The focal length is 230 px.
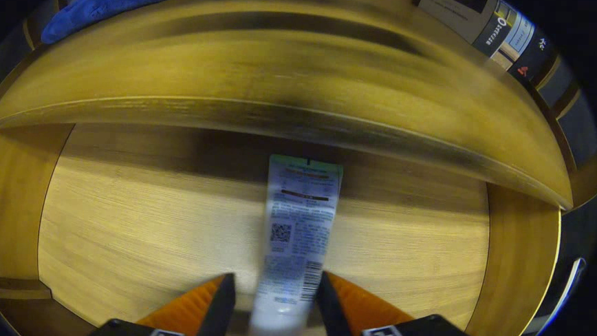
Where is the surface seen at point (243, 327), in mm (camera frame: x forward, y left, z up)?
(118, 36, -129)

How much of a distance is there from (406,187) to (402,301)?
103 millimetres

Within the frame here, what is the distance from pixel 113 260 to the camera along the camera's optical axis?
4.64 inches

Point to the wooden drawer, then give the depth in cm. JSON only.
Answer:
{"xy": [139, 224], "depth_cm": 13.0}

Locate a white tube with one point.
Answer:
(298, 231)

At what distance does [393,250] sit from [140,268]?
0.620 ft

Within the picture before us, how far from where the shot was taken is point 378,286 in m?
0.14

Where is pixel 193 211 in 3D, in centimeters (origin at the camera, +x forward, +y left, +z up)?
(13.9, 7.1, -3.3)

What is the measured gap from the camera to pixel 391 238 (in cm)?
14.6

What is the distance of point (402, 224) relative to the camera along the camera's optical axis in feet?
0.49

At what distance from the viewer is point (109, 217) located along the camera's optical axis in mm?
127

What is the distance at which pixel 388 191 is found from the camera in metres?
0.15

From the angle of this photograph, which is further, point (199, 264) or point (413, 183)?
point (413, 183)

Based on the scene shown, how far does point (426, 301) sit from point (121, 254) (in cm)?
25.5

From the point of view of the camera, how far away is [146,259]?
124mm

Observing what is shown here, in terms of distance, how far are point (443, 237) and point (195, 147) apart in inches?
8.42

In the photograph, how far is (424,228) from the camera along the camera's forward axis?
15.3 cm
